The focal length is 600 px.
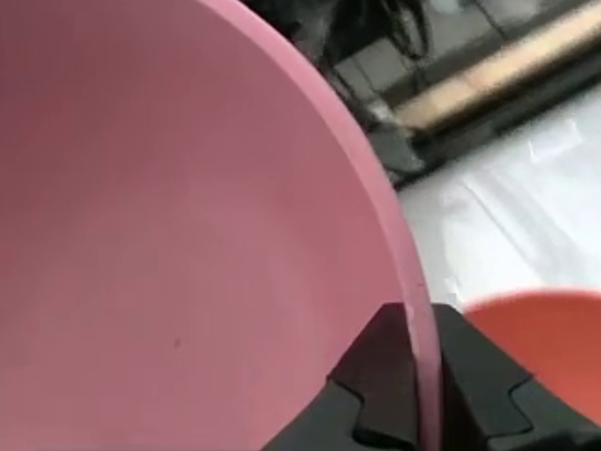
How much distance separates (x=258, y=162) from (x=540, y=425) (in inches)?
3.05

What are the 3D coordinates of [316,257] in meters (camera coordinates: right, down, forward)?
(0.003, 0.006, 0.120)

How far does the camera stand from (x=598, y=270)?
0.41 m

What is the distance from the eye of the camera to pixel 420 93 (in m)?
0.69

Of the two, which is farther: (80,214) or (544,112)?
(544,112)

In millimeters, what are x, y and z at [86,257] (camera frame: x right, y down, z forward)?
(-50, 7, 143)

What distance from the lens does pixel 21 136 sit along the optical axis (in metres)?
0.14

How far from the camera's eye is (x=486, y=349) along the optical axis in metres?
0.08

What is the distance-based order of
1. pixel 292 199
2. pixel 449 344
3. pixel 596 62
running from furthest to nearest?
pixel 596 62
pixel 292 199
pixel 449 344

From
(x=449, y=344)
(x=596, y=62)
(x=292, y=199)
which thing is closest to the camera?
(x=449, y=344)

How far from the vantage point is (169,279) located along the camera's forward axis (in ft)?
0.46

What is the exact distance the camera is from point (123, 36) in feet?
0.39

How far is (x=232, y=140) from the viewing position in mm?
123

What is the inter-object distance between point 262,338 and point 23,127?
71 millimetres

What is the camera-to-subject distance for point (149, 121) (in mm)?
131

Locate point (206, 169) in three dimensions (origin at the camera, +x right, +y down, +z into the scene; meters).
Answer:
(-0.020, -0.012, 0.131)

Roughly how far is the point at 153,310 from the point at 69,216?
3.0cm

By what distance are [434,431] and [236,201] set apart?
0.07 m

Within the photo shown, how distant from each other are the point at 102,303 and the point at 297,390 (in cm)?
5.2

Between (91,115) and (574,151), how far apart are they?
0.51m

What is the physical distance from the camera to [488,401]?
67 millimetres

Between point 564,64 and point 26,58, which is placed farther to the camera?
point 564,64
